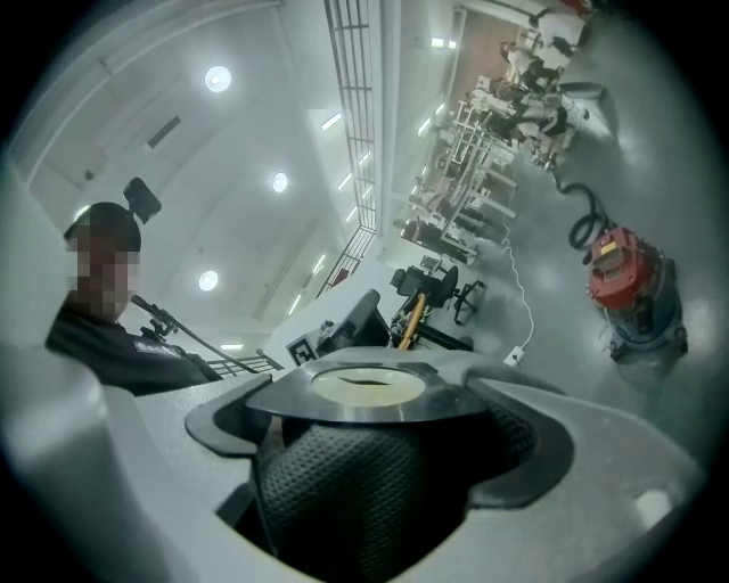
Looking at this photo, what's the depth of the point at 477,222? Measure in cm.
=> Roughly 293.9 cm from the viewpoint.
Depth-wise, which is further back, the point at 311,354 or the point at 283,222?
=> That would be the point at 283,222.
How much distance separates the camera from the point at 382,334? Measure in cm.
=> I'd say 31.5 cm.
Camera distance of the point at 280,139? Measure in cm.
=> 351.4 cm.
